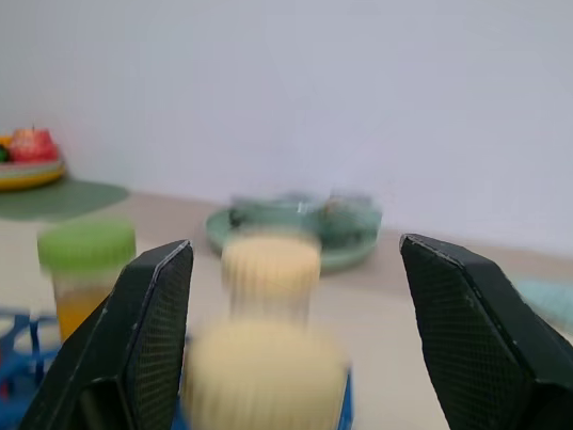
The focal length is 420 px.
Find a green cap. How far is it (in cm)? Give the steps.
Pixel: (101, 244)
Opposite edges: (38, 247), (134, 247)
Apparent span = 134 - 38 = 96 px
Real span: about 3.3 cm
Depth = focal length * real span / apparent span = 420 * 3.3 / 96 = 14.4 cm
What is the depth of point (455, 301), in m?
0.074
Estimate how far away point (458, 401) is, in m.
0.073
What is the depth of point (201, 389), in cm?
8.8
